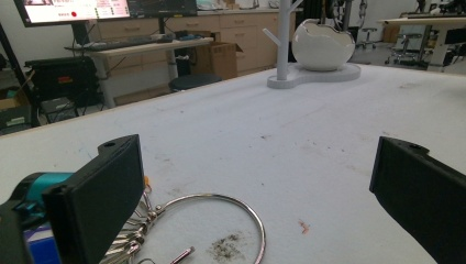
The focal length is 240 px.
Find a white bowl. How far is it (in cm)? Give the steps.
Position in the image: (322, 46)
Edges: (294, 37), (348, 59)
Apparent size = √((348 - 294)² + (59 - 37)²) = 58 px
True size ≈ 12.5 cm
Depth = focal length · true size / apparent size = 240 · 12.5 / 58 = 51.7 cm
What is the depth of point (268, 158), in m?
0.247
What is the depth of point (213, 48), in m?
2.275
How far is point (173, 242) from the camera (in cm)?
15.9
